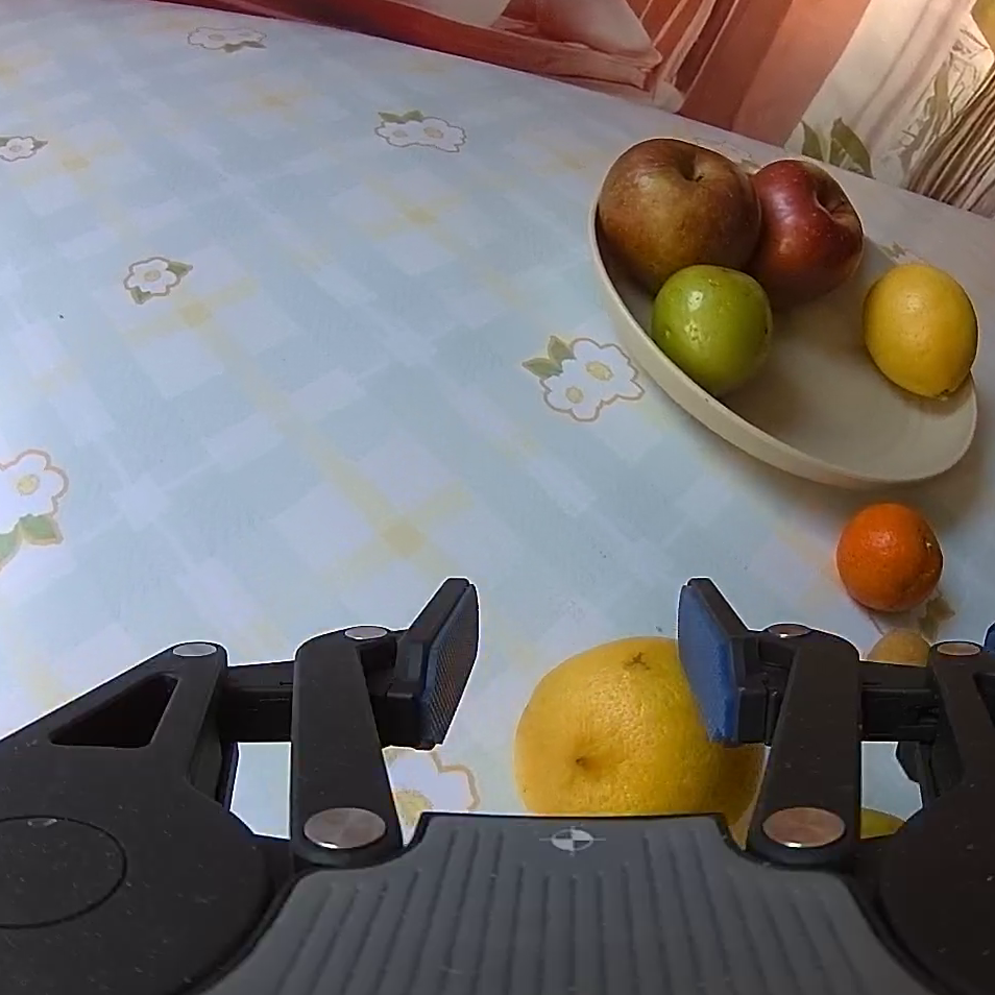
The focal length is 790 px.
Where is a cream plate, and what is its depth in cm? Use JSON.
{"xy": [818, 411], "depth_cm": 31.6}
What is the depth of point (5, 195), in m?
0.242
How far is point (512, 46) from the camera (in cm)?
53.5
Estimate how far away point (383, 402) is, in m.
0.248
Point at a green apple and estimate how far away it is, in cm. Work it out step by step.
Pixel: (713, 326)
Opposite edges: (670, 276), (760, 367)
Size in pixels = √((760 - 670)² + (367 - 276)²) = 128 px
Physical size ≈ 4.6 cm
Distance from the camera = focal length · physical size / size in pixels = 790 · 4.6 / 128 = 28.4 cm
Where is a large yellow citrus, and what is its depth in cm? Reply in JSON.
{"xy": [916, 313], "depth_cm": 32.0}
